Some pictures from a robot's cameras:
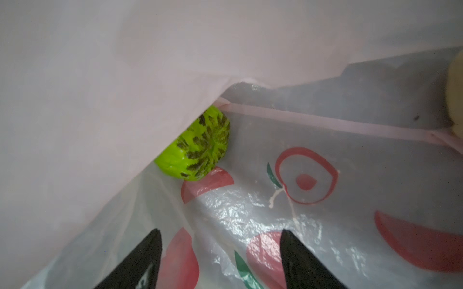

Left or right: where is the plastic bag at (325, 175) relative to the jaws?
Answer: Right.
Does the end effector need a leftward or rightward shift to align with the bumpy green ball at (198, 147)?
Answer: Hmm, left.
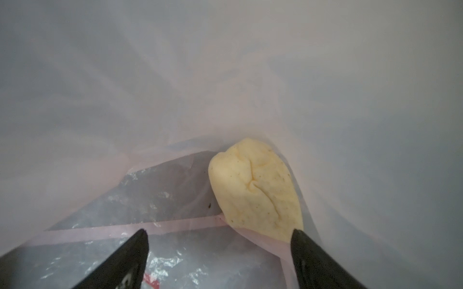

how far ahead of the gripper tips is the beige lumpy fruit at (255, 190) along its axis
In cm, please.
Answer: The beige lumpy fruit at (255, 190) is 4.4 centimetres ahead.
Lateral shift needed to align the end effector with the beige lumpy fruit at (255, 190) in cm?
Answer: Should be 3.0 centimetres to the right.
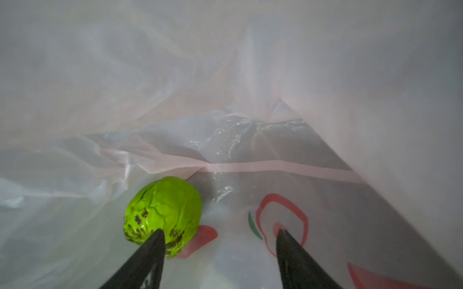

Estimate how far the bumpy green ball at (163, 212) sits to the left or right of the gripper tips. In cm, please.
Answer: About 5.1 centimetres to the left, I think.
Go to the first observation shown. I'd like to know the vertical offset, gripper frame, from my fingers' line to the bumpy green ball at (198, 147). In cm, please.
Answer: 2.6 centimetres up in the wrist view.
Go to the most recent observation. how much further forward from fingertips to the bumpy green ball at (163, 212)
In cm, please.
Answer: About 4.2 centimetres.
